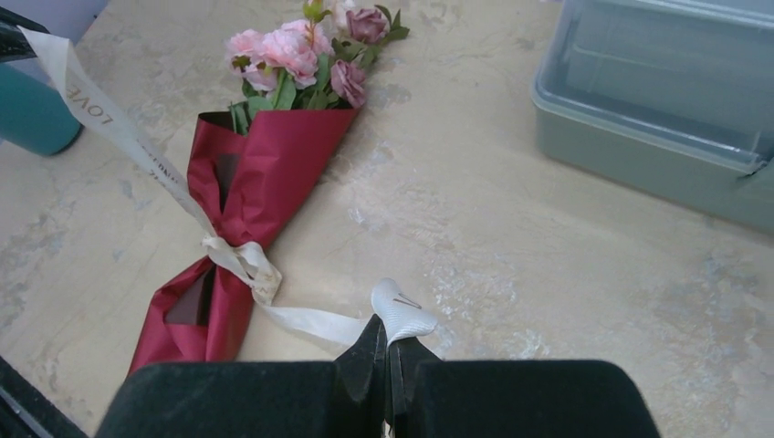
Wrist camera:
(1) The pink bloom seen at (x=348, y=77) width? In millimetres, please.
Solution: I'd estimate 47 millimetres.
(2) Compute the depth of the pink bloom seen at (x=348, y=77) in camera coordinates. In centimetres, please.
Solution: 44.9 centimetres, roughly.
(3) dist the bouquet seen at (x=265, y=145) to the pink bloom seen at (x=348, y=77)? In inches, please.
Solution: About 5.0 inches apart.
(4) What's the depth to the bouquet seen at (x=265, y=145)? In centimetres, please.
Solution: About 40.2 centimetres.
